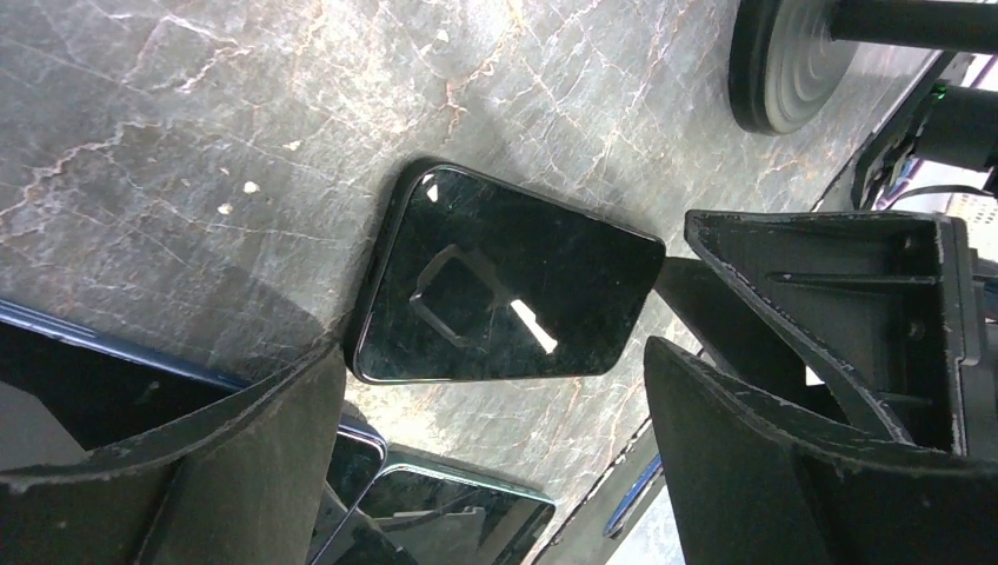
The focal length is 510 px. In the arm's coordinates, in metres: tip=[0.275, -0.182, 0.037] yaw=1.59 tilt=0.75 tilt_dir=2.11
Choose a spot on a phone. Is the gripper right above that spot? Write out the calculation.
Phone: pixel (507, 285)
Going straight down, the gripper lands at: (448, 308)
Error right in the image ≈ 0.025 m
Error up in the image ≈ 0.000 m
Image right, in the arm's axes = (cos(yaw), sin(yaw)) = (cos(1.59), sin(1.59)) = (-0.019, 1.000)
Image up, in the arm's axes = (-sin(yaw), cos(yaw)) = (-1.000, -0.019)
Move = error right × image right + error up × image up = 0.025 × (-0.019, 1.000) + 0.000 × (-1.000, -0.019) = (0.000, 0.025) m
New position = tip + move = (0.275, -0.182) + (0.000, 0.025) = (0.275, -0.157) m
Distance to move = √(0.000² + 0.025²) = 0.025 m
Lined up (within 0.02 m)? 0.025 ≥ 0.02, so no
